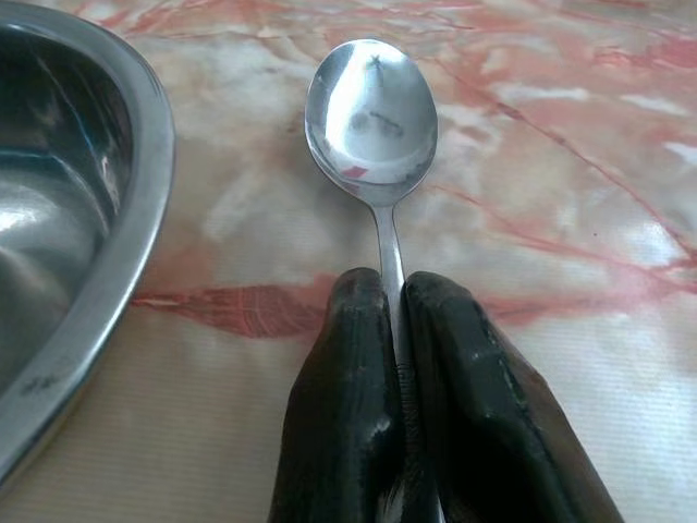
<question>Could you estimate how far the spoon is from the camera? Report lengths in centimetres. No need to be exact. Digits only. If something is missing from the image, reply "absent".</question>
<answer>15</answer>
